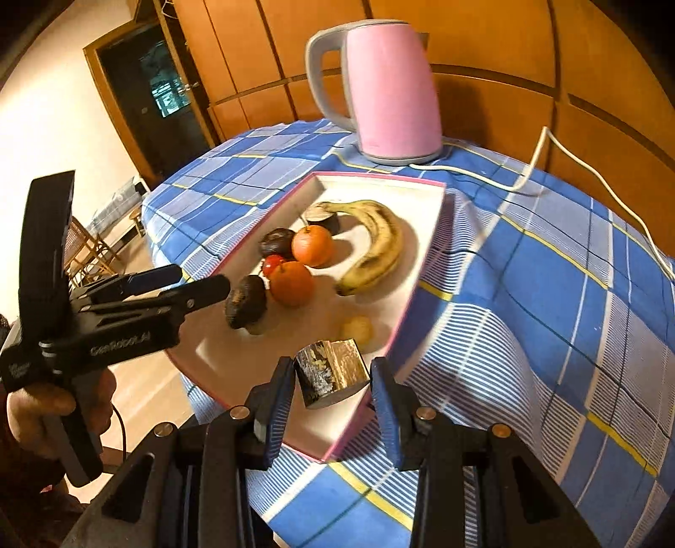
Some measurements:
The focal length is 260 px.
How far back from the lens is the spot at pixel column 454, row 135?
(1) 0.409 m
(2) 0.205 m
1

What's the range from the camera to the spot at pixel column 531, row 369?
(1) 0.428 m
(2) 0.147 m
(3) 0.251 m
(4) 0.729 m
2

Work out which of the spot at pixel column 455, row 264 and the spot at pixel column 168, row 126 is closer to the camera.
(1) the spot at pixel column 168, row 126
(2) the spot at pixel column 455, row 264
2

Camera-to-spot at pixel column 155, row 207 range?
(1) 0.548 m
(2) 0.131 m
(3) 0.268 m
(4) 1.121 m
1

How far is it from the spot at pixel column 455, row 264 over to the spot at pixel column 309, row 487?
(1) 0.448 m
(2) 0.947 m
(3) 0.212 m
3

Find the distance between the spot at pixel column 309, row 487 and the camera.
(1) 0.040 m
(2) 0.138 m
(3) 0.074 m
2

